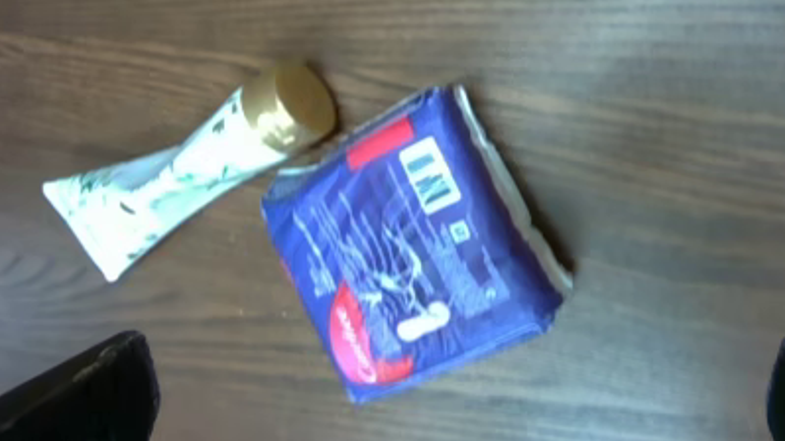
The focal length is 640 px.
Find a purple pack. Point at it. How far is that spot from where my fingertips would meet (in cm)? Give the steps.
Where the fingertips would meet: pixel (457, 369), depth ≈ 9.5 cm
Purple pack: pixel (427, 274), depth ≈ 31.0 cm
Forward = object depth - fingertip depth = 31.0 - 9.5 = 21.5 cm
Right of the fingertips ≈ -1.5 cm
Down from the fingertips ≈ 3.3 cm
Straight-line distance = √(forward² + right² + down²) = √(21.5² + (-1.5)² + 3.3²) = 21.8 cm
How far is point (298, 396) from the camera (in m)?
0.414
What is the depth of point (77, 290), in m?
0.461
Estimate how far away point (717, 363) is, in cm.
33.1
